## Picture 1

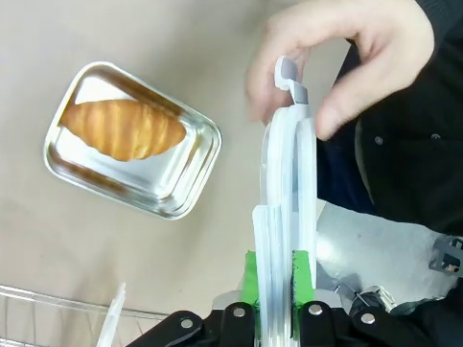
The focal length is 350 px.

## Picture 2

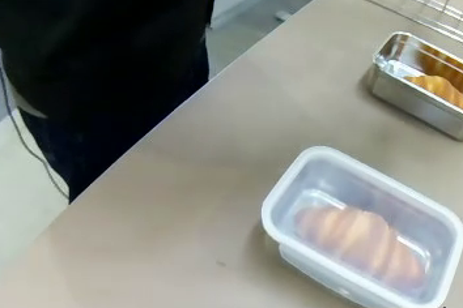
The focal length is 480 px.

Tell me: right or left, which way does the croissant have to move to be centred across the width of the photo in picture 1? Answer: right
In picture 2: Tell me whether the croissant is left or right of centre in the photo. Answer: right
